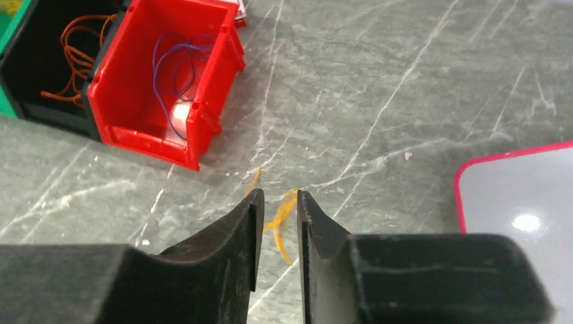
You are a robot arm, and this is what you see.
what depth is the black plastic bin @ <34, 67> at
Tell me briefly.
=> Close to 34.5 cm.
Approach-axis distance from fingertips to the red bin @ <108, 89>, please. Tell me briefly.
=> 17.5 cm forward.
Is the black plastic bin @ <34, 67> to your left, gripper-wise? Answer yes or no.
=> Yes.
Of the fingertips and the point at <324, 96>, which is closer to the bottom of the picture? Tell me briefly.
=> The fingertips are nearer the bottom of the picture than the point at <324, 96>.
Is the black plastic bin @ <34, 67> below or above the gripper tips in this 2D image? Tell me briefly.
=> In the 2D image, the black plastic bin @ <34, 67> is above the gripper tips.
